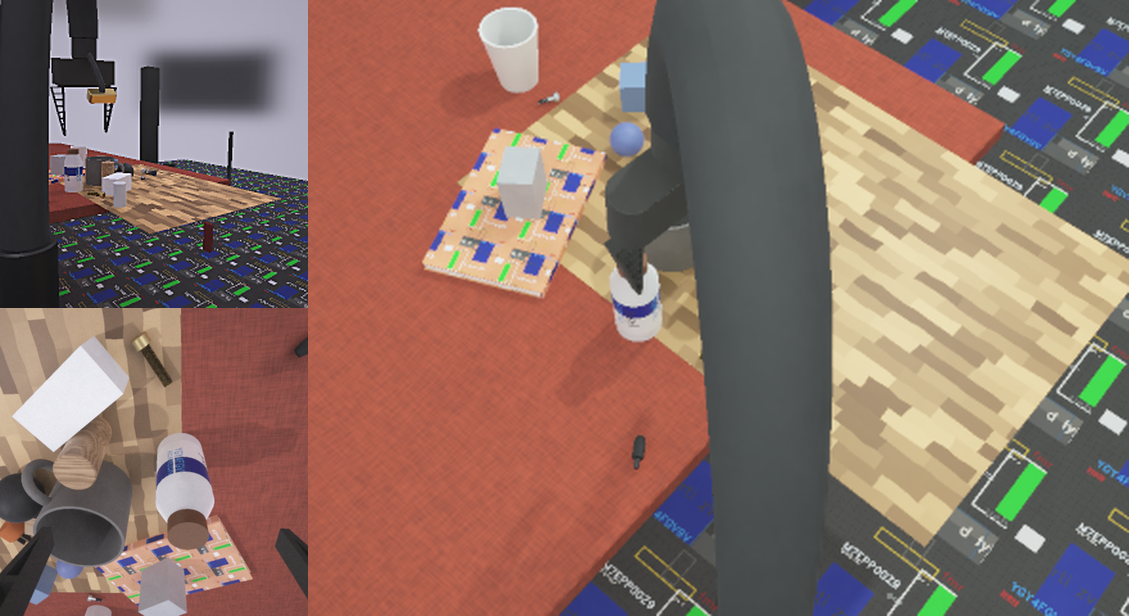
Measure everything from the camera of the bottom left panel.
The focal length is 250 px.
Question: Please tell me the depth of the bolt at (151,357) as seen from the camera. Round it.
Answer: 8 inches

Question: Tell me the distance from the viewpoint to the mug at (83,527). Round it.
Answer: 12 inches

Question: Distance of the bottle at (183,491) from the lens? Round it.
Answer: 8 inches

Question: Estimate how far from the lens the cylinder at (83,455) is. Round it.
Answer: 8 inches

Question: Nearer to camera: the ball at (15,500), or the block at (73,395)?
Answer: the block

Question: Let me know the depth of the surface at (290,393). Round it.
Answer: 9 inches

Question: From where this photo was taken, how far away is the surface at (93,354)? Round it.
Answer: 8 inches

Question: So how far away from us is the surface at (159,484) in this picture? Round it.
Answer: 8 inches

